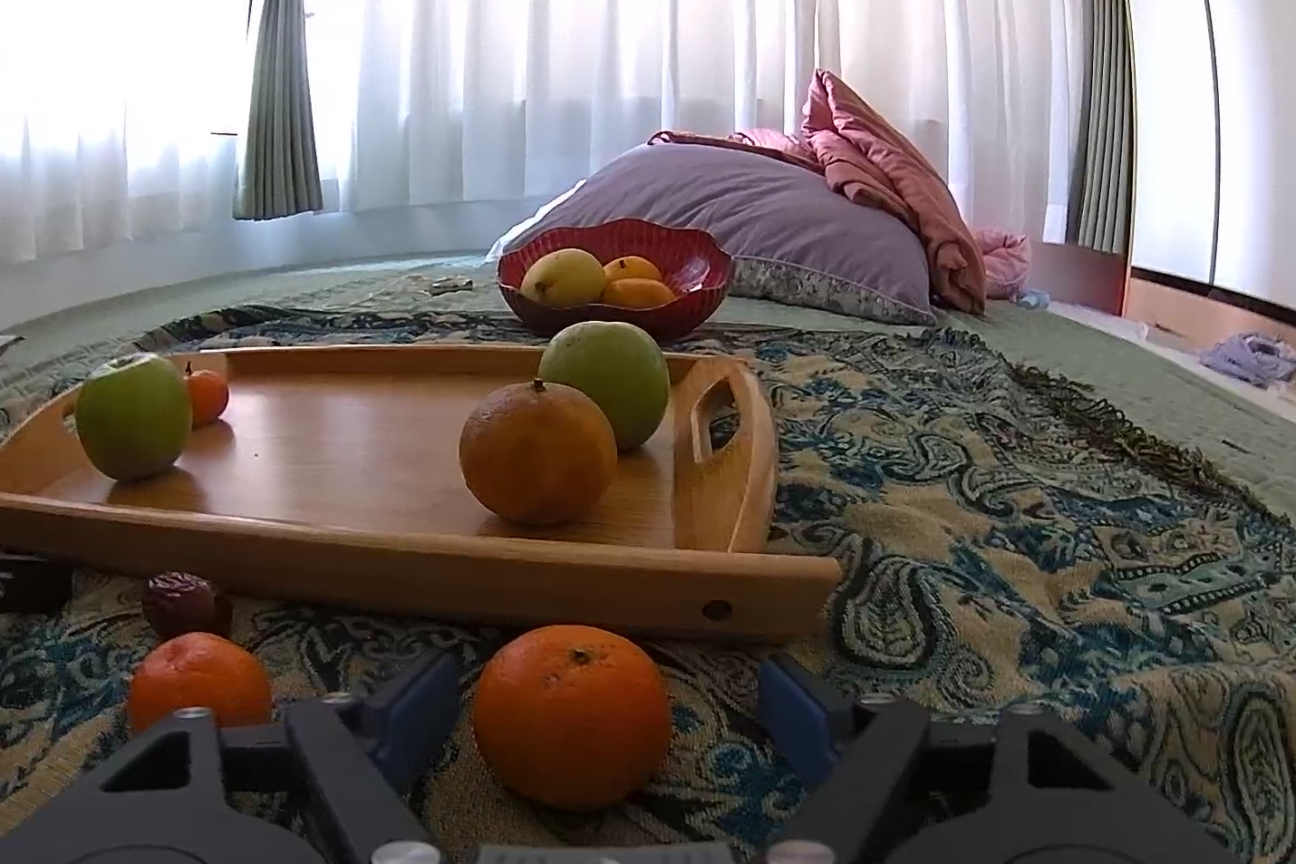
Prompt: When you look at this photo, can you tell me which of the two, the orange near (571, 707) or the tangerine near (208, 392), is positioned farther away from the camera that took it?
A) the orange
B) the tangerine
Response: B) the tangerine

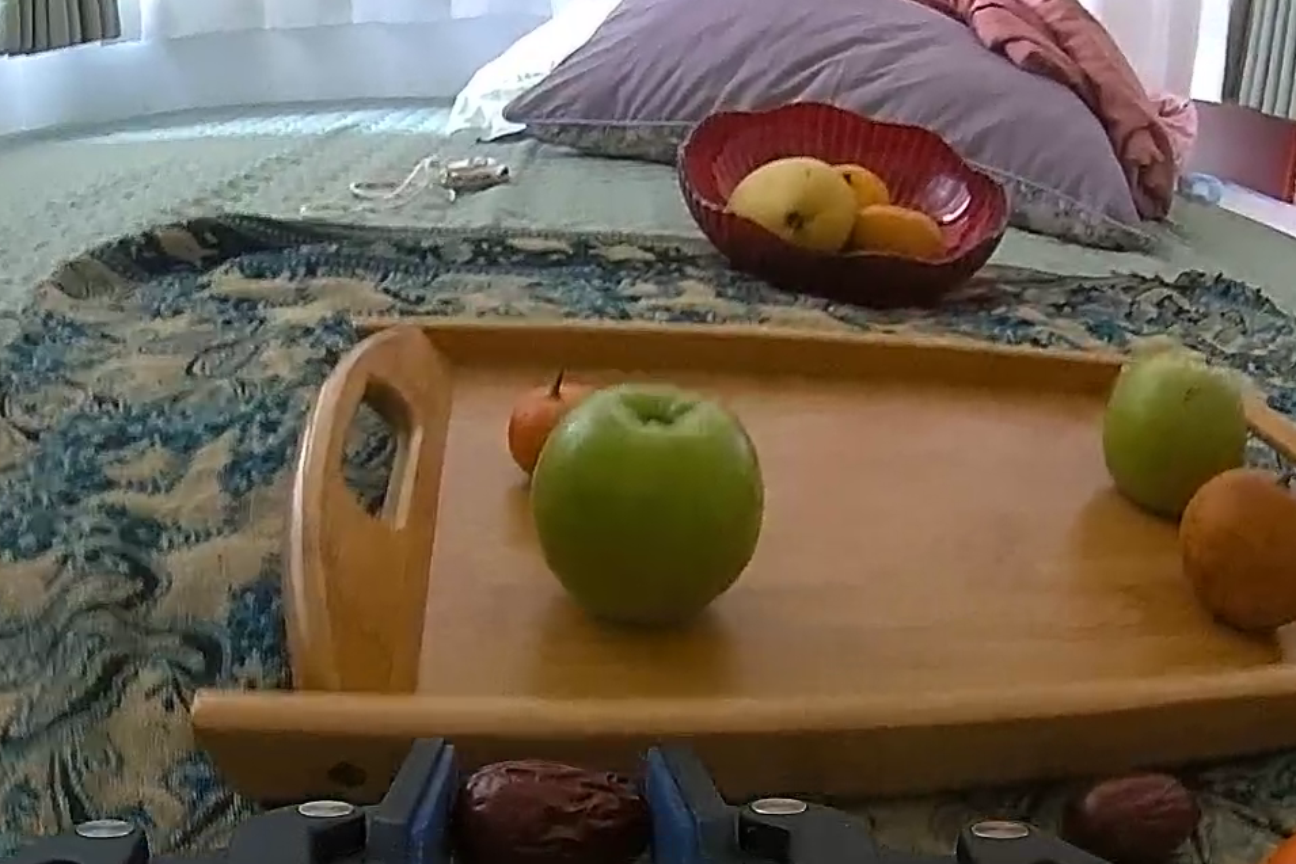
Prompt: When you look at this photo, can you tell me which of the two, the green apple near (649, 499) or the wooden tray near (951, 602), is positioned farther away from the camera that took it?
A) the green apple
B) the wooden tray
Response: B) the wooden tray

